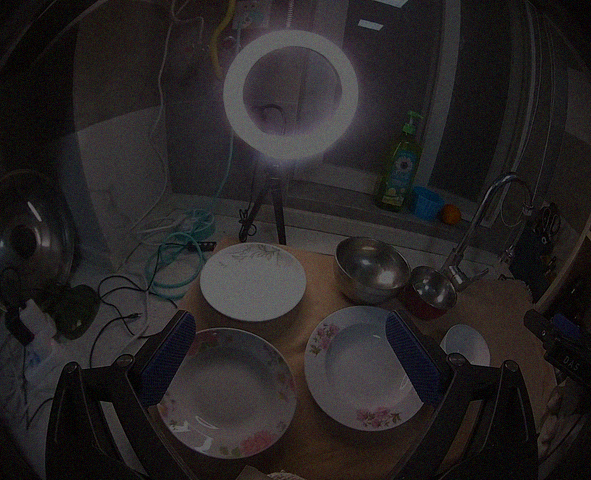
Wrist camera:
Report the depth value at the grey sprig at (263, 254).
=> 17.5 inches
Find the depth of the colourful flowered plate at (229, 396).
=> 9.3 inches
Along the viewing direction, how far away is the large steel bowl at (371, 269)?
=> 16.4 inches
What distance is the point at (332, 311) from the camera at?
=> 14.4 inches
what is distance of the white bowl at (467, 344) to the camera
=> 11.0 inches
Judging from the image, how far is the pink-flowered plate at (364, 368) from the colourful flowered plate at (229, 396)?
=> 7.5 inches
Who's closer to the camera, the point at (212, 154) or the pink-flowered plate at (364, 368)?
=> The pink-flowered plate at (364, 368)
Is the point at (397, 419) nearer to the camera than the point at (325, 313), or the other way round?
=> The point at (397, 419)
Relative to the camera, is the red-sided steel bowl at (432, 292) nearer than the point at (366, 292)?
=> No
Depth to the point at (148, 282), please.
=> 15.7 inches
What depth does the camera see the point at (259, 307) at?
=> 14.0 inches
